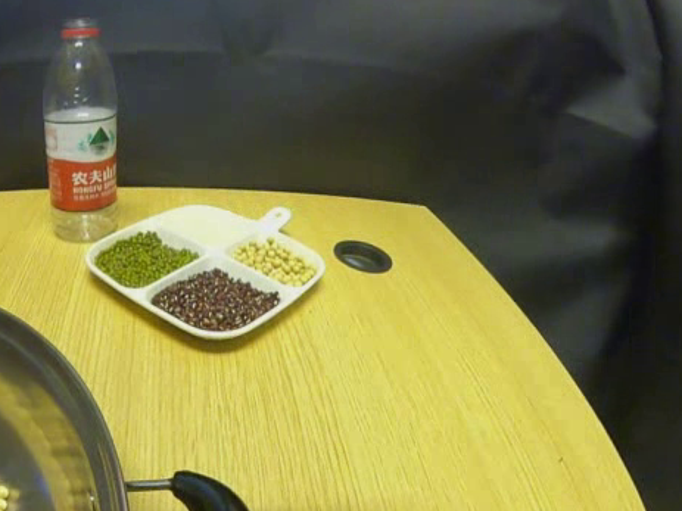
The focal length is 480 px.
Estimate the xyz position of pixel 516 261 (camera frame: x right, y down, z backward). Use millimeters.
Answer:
(250, -3, -637)

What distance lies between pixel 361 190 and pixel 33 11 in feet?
1.39

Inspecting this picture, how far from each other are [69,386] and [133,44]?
1.362 feet

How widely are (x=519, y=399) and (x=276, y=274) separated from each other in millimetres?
210

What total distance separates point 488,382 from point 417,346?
0.06m

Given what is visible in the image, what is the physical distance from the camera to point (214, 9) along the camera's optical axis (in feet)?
1.36

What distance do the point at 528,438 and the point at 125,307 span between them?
298 millimetres

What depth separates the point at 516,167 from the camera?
578 mm

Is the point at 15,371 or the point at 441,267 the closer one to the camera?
the point at 15,371

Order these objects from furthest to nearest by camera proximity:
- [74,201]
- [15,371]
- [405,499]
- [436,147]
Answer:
[436,147] > [74,201] > [405,499] > [15,371]

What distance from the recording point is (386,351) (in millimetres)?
323

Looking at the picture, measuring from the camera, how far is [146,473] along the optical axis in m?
0.19

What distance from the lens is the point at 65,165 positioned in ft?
1.08

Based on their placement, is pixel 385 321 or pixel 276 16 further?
pixel 276 16

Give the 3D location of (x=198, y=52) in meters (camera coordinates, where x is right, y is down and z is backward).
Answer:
(-0.121, -0.242, -0.431)

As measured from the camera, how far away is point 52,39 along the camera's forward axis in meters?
0.38

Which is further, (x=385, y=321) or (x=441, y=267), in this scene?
(x=441, y=267)

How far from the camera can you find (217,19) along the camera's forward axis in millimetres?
420

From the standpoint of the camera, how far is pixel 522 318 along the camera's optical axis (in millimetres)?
418

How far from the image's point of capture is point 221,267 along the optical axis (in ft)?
1.13

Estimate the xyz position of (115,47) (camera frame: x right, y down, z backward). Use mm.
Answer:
(-197, -252, -402)

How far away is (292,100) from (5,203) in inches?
13.04

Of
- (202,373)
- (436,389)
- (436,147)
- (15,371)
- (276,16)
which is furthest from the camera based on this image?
(436,147)
